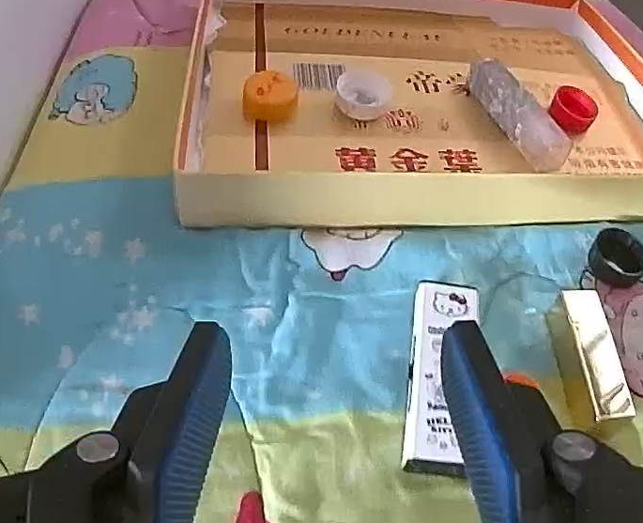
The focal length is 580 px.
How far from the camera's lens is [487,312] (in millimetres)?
236

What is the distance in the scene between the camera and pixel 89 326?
21.3 cm

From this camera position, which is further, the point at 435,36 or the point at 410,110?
the point at 435,36

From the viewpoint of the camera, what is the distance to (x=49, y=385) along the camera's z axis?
195 mm

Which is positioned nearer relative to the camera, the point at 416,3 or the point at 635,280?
the point at 635,280

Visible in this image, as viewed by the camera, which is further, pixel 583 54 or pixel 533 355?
pixel 583 54

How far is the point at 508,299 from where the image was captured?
0.241m

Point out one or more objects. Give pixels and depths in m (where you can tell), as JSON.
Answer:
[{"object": "white box", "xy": [428, 376]}, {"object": "shallow cardboard tray", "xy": [446, 203], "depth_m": 0.251}]

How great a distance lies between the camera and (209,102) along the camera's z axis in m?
0.304

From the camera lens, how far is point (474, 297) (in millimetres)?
228

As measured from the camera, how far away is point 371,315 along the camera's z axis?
0.230 meters

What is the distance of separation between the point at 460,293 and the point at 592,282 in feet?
0.247

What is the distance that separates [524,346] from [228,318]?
119mm

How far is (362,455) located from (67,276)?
5.46 inches

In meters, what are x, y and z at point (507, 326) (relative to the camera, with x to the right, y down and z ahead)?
(0.077, 0.028, 0.232)

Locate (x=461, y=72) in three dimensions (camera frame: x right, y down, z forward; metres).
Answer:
(0.089, -0.118, 0.343)

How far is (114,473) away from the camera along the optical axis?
77 mm

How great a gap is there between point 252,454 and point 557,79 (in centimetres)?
31.2
